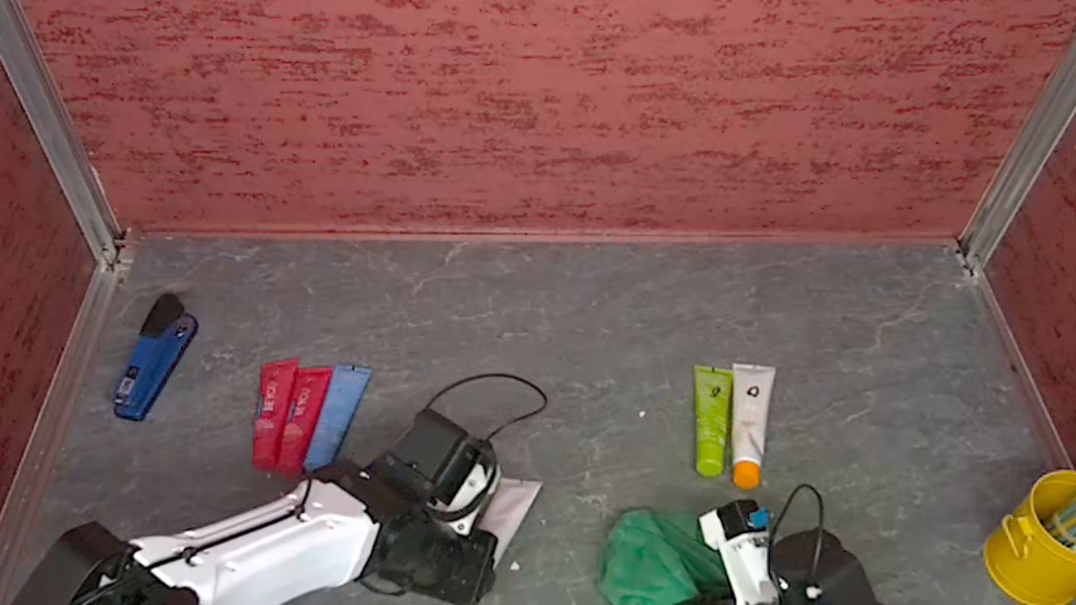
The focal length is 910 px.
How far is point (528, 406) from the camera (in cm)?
106.8
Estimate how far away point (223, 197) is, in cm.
122.1
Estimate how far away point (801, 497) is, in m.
0.996
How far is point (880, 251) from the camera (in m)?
1.228
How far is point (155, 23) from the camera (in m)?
1.017
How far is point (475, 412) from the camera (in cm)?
105.9
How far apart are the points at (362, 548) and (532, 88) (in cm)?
63.6
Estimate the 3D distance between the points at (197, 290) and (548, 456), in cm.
50.8
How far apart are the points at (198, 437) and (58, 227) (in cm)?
35.9
